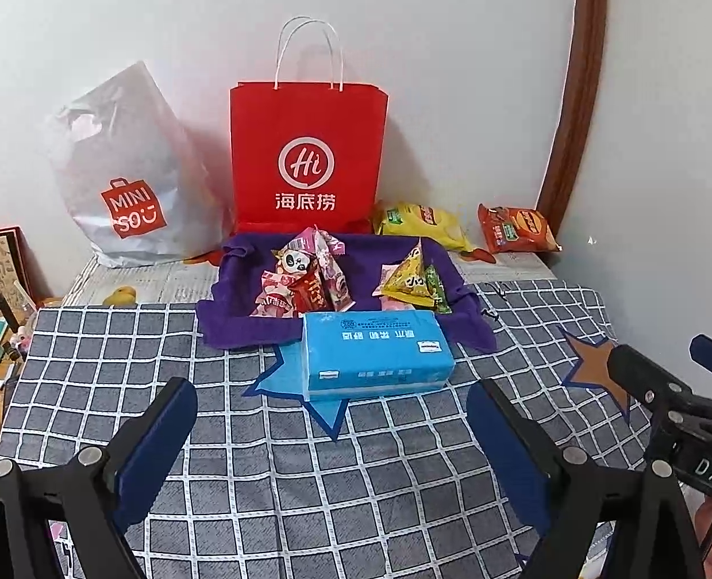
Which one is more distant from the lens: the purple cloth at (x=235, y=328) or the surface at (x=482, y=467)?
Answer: The purple cloth at (x=235, y=328)
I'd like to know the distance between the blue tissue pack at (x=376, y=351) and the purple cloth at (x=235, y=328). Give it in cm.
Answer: 16.2cm
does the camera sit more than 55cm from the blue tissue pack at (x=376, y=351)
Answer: No
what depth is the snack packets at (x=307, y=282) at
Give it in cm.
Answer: 42.6cm
